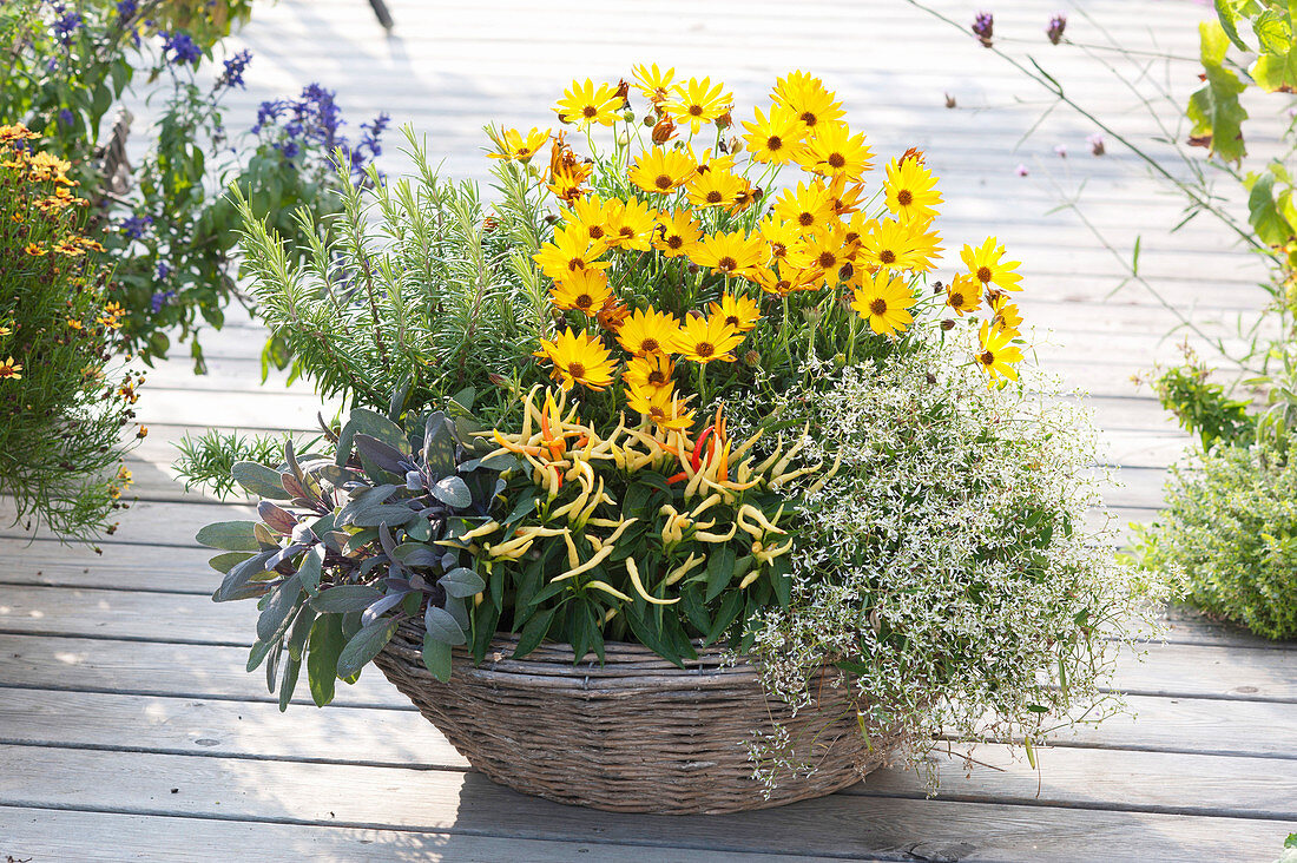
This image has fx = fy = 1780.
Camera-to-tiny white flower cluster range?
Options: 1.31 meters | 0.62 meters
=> 1.31 meters
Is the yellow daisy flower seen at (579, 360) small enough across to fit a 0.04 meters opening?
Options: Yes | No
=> No
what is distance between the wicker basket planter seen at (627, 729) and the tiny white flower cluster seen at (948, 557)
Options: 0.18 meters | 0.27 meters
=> 0.27 meters
